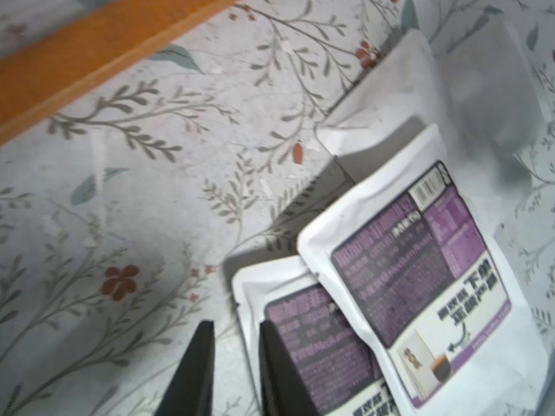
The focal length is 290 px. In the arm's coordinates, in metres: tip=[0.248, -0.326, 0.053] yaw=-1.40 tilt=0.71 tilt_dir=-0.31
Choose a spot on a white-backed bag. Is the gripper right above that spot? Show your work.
White-backed bag: at (398, 250)
Where the gripper would land: (203, 302)
Offset right in the image ≈ 0.092 m
Offset up in the image ≈ 0.020 m
Image right, in the arm's axes = (cos(yaw), sin(yaw)) = (cos(-1.40), sin(-1.40)) = (0.170, -0.985)
Image up, in the arm's axes = (-sin(yaw), cos(yaw)) = (0.985, 0.170)
Move = offset right × image right + offset up × image up = 0.092 × (0.170, -0.985) + 0.020 × (0.985, 0.170) = (0.035, -0.087) m
Target = tip + move = (0.248, -0.326) + (0.035, -0.087) = (0.283, -0.413) m
Length of the move = √(0.035² + (-0.087)²) = 0.094 m
Lined up (within 0.02 m)? 0.094 ≥ 0.02, so no
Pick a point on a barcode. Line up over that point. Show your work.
Barcode: at (427, 190)
Where the gripper would land: (203, 302)
Offset right in the image ≈ 0.111 m
Offset up in the image ≈ 0.048 m
Image right, in the arm's axes = (cos(yaw), sin(yaw)) = (cos(-1.40), sin(-1.40)) = (0.170, -0.985)
Image up, in the arm's axes = (-sin(yaw), cos(yaw)) = (0.985, 0.170)
Move = offset right × image right + offset up × image up = 0.111 × (0.170, -0.985) + 0.048 × (0.985, 0.170) = (0.066, -0.101) m
Target = tip + move = (0.248, -0.326) + (0.066, -0.101) = (0.314, -0.427) m
Length of the move = √(0.066² + (-0.101)²) = 0.121 m
Lined up before moving (within 0.02 m)? 0.121 ≥ 0.02, so no
